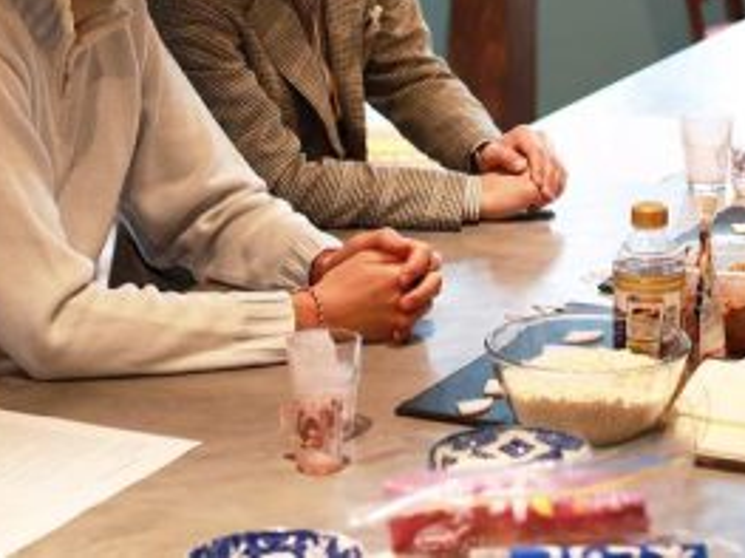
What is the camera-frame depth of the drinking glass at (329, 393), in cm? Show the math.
Opposite edges: (324, 329), (324, 475)
Actual size parallel to the image plane ≈ 13.1 cm
Size in the image = 475 - 329 = 146 px
Focal length ≈ 2530 px
Depth = focal length × actual size / size in the image = 2530 × 13.1 / 146 = 227.0 cm
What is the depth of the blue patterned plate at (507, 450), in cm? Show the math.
Opposite edges: (427, 459), (588, 446)
Actual size parallel to the image plane ≈ 14.3 cm
Size in the image = √((588 - 427)² + (459 - 446)²) = 162 px
Depth = focal length × actual size / size in the image = 2530 × 14.3 / 162 = 223.3 cm
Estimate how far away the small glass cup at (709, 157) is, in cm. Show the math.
Opposite edges: (707, 110), (703, 192)
Actual size parallel to the image plane ≈ 10.3 cm
Size in the image = √((707 - 703)² + (192 - 110)²) = 82 px
Depth = focal length × actual size / size in the image = 2530 × 10.3 / 82 = 317.8 cm
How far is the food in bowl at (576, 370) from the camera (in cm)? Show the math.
Opposite edges: (486, 340), (679, 392)
Actual size parallel to the image plane ≈ 18.3 cm
Size in the image = √((679 - 486)² + (392 - 340)²) = 200 px
Depth = focal length × actual size / size in the image = 2530 × 18.3 / 200 = 231.5 cm
